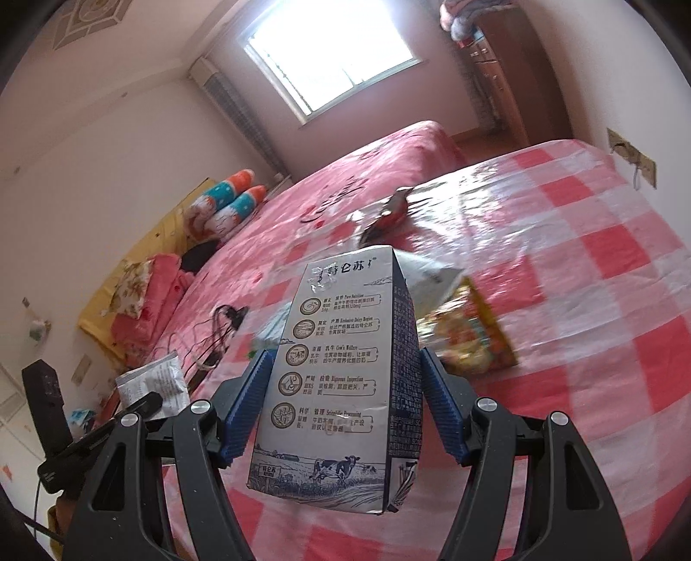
Operator: How far do you reckon pixel [184, 175] is from pixel [192, 129] (feet)?
Robot: 2.1 feet
Operator: Say the depth of pixel [279, 141]. Measure in feet.
Robot: 8.9 feet
Operator: Pixel [364, 262] and pixel [184, 175]: which of them is farther from the lens?
Robot: Pixel [184, 175]
Operator: Tell me if pixel [366, 178] is nearer to the camera than 2 feet.
Robot: No
Operator: What is the depth value of pixel [201, 181] (feet)?
Robot: 7.5 feet
